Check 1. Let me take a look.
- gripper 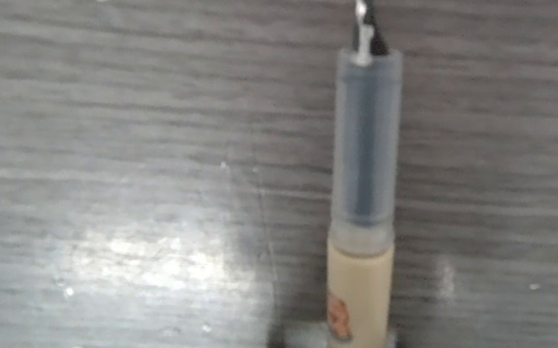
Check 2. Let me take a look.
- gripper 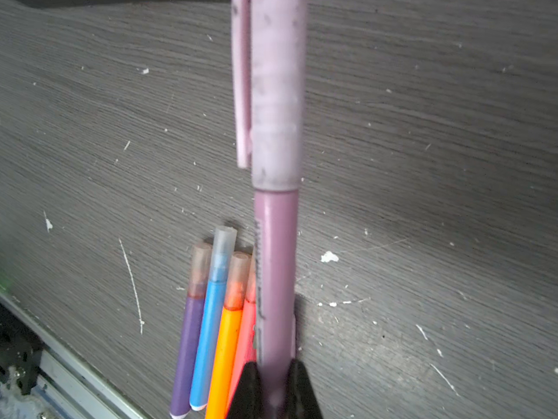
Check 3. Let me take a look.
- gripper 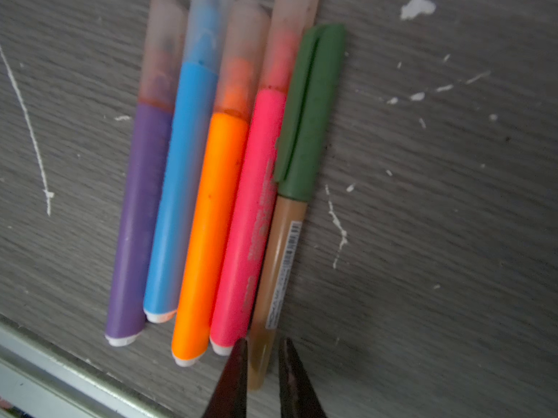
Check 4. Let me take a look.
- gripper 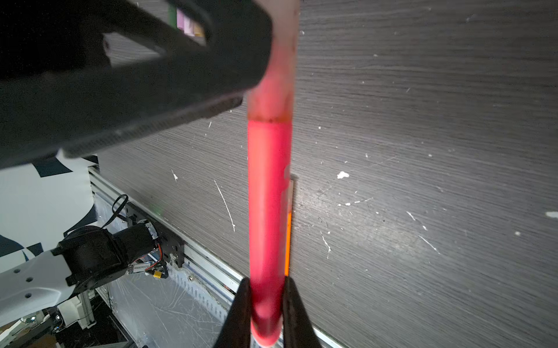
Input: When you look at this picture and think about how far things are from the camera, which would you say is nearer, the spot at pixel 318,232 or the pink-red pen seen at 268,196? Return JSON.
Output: {"result": "pink-red pen seen at 268,196"}
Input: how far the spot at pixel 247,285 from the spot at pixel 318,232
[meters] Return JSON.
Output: {"result_m": 0.160}
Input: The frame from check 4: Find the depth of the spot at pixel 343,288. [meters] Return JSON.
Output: {"result_m": 0.224}
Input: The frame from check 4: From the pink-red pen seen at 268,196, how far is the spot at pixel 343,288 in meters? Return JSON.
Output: {"result_m": 0.213}
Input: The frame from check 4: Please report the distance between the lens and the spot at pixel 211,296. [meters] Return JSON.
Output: {"result_m": 0.368}
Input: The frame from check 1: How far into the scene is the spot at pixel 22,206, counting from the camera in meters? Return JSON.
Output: {"result_m": 0.096}
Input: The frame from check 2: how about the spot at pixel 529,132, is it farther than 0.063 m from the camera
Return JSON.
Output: {"result": true}
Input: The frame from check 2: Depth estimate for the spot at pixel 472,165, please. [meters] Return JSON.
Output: {"result_m": 0.154}
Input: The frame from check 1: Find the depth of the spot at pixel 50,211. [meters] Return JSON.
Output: {"result_m": 0.095}
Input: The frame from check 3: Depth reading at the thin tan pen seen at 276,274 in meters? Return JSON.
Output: {"result_m": 0.091}
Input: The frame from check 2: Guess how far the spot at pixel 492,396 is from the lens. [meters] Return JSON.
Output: {"result_m": 0.158}
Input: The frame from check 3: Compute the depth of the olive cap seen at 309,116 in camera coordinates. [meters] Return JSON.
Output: {"result_m": 0.082}
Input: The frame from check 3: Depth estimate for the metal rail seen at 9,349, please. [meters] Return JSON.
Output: {"result_m": 0.127}
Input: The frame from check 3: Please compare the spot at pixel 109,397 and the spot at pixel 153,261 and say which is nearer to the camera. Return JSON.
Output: {"result": "spot at pixel 153,261"}
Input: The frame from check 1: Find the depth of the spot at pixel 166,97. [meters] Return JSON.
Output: {"result_m": 0.082}
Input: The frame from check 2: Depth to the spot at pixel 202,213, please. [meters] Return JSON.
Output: {"result_m": 0.222}
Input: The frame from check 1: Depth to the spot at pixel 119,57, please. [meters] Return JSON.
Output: {"result_m": 0.080}
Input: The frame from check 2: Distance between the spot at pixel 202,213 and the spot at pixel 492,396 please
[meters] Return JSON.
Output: {"result_m": 0.207}
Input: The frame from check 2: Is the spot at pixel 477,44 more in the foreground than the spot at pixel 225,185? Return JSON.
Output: {"result": true}
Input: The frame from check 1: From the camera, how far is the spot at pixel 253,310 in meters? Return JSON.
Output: {"result_m": 0.097}
